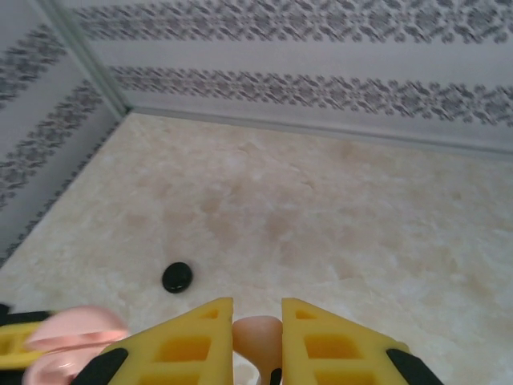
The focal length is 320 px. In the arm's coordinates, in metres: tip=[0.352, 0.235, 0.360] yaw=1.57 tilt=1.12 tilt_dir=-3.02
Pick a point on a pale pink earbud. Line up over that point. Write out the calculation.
Pale pink earbud: pixel (258, 338)
Going straight down, the gripper lands at: (258, 315)
Offset right in the picture ~ 0.001 m
Offset up in the picture ~ -0.007 m
Picture right, in the arm's axes = (cos(yaw), sin(yaw)) = (cos(1.57), sin(1.57)) = (0.001, 1.000)
Picture up, in the arm's axes = (-sin(yaw), cos(yaw)) = (-1.000, 0.001)
Move = offset right * picture right + offset up * picture up = 0.001 * (0.001, 1.000) + (-0.007) * (-1.000, 0.001) = (0.007, 0.001) m
New position = tip + move = (0.352, 0.235) + (0.007, 0.001) = (0.359, 0.236) m
Length of the move = sqrt(0.007**2 + 0.001**2) = 0.007 m
Lined up before moving (within 0.02 m)? 0.007 < 0.02, so yes
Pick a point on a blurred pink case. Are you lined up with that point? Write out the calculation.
Blurred pink case: pixel (73, 338)
Going straight down, the gripper lands at: (258, 315)
Offset right in the picture ~ -0.107 m
Offset up in the picture ~ 0.011 m (measured in the arm's xy plane; from this camera angle, the point appears below the landing spot)
Picture right, in the arm's axes = (cos(yaw), sin(yaw)) = (cos(1.57), sin(1.57)) = (0.001, 1.000)
Picture up, in the arm's axes = (-sin(yaw), cos(yaw)) = (-1.000, 0.001)
Move = offset right * picture right + offset up * picture up = -0.107 * (0.001, 1.000) + 0.011 * (-1.000, 0.001) = (-0.011, -0.107) m
New position = tip + move = (0.352, 0.235) + (-0.011, -0.107) = (0.341, 0.128) m
Length of the move = sqrt((-0.011)**2 + (-0.107)**2) = 0.108 m
Lined up (within 0.02 m)? 0.108 >= 0.02, so no
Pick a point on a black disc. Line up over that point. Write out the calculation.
Black disc: pixel (177, 277)
Going straight down, the gripper lands at: (258, 315)
Offset right in the picture ~ -0.201 m
Offset up in the picture ~ 0.166 m
Picture right, in the arm's axes = (cos(yaw), sin(yaw)) = (cos(1.57), sin(1.57)) = (0.001, 1.000)
Picture up, in the arm's axes = (-sin(yaw), cos(yaw)) = (-1.000, 0.001)
Move = offset right * picture right + offset up * picture up = -0.201 * (0.001, 1.000) + 0.166 * (-1.000, 0.001) = (-0.166, -0.201) m
New position = tip + move = (0.352, 0.235) + (-0.166, -0.201) = (0.186, 0.034) m
Length of the move = sqrt((-0.166)**2 + (-0.201)**2) = 0.261 m
Lined up before moving (within 0.02 m)? 0.261 >= 0.02, so no
